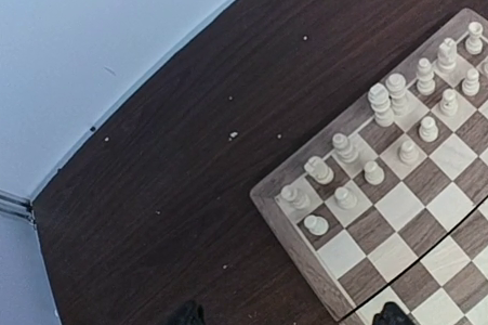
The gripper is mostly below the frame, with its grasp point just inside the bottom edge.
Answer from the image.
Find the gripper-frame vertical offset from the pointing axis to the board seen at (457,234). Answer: 9.1 centimeters down
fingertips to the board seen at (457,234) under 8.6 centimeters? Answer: No
